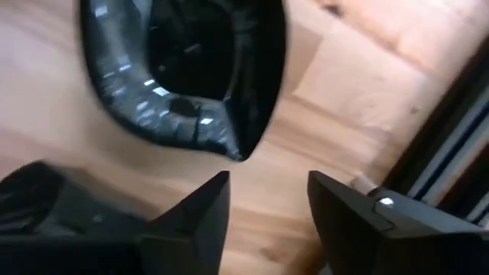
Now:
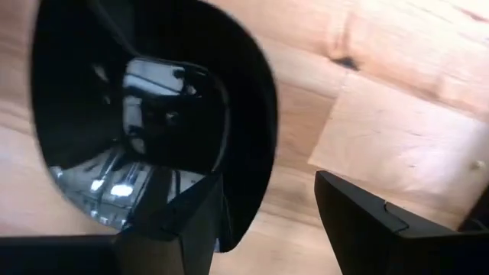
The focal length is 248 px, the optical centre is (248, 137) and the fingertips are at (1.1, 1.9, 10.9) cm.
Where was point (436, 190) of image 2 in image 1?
[386, 128]
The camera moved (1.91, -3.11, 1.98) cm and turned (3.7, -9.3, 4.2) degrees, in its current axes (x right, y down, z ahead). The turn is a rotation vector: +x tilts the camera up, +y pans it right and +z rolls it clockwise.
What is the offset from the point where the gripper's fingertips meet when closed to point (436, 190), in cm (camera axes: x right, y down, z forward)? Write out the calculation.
In image 1: (386, 128)
Lens distortion: small
Without the rotation = (386, 128) rotated by (-3.7, 9.3, -4.2) degrees = (444, 131)
Parallax in y = 131 - 190 = -59 px
Pixels from centre = 131 - 137 = -6 px
Depth = (focal length * move down - pixels from centre * move ahead) / parallax = (248 * (-3.11) - (-6) * 1.98) / (-59) = (-771.28 - (-11.88)) / (-59) = -759.4 / (-59) = 12.9 cm
Right of the camera = (x - centre x) * depth / focal length = (436 - 248) * 12.9 / 248 = 9.8 cm
Down from the camera = (y - centre y) * depth / focal length = (190 - 137) * 12.9 / 248 = 2.8 cm
From the fingertips = (right, down, depth) - fingertips = (9.8, 2.8, 12.9) - (1.1, 1.9, 10.9) = (8.7, 0.9, 2.0) cm
Is that point where the fingertips would close? no
